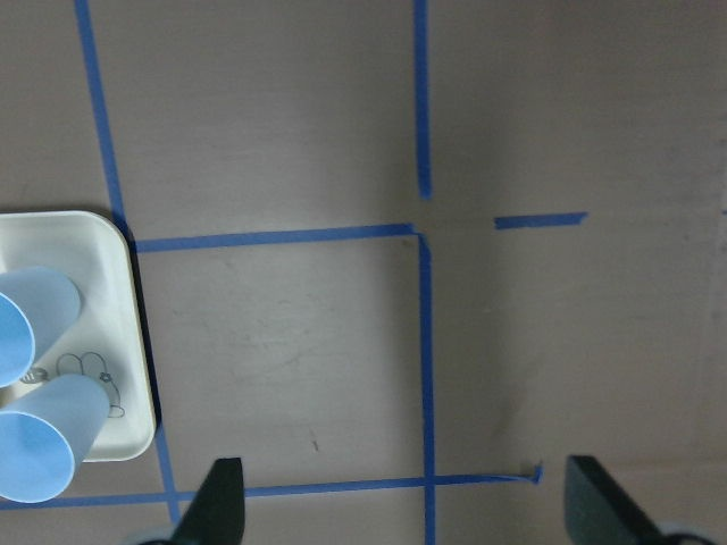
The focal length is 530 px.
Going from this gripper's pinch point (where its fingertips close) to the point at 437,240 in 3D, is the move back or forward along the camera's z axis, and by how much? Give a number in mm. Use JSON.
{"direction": "forward", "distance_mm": 262}

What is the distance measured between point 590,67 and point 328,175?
0.210m

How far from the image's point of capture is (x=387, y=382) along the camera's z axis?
0.458 meters

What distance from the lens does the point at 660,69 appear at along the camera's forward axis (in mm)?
390

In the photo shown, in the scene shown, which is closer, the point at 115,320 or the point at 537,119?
the point at 537,119

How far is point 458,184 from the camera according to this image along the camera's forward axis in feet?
1.348

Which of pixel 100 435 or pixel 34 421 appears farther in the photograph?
pixel 100 435

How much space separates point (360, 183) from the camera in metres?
0.410

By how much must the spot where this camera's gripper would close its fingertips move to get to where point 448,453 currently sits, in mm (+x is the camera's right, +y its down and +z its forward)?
(61, 107, 317)

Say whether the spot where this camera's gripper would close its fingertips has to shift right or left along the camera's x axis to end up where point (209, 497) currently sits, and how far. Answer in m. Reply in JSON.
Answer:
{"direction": "left", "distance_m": 0.049}

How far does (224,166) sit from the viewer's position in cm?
40.5

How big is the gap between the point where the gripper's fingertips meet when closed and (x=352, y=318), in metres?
0.282

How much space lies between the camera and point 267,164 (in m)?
0.405

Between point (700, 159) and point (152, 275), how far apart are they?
0.445m

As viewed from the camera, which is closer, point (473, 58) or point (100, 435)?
point (473, 58)

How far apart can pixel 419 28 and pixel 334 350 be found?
0.856ft

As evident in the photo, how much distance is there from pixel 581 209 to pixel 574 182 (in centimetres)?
2.3

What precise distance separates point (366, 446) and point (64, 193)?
1.079 ft

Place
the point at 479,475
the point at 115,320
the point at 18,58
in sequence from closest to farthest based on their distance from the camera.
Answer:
the point at 18,58, the point at 115,320, the point at 479,475

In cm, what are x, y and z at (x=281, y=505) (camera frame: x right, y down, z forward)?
(-8.2, 21.9, 49.2)

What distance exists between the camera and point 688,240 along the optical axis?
1.397ft

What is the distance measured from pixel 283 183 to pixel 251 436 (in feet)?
0.750

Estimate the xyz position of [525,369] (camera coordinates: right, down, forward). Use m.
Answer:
(0.136, 0.085, 0.456)

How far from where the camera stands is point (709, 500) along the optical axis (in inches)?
19.55

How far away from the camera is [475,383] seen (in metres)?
0.459

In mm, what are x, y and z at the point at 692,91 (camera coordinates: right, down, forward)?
(244, -136, 394)

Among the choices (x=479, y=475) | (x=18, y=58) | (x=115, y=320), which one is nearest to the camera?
(x=18, y=58)
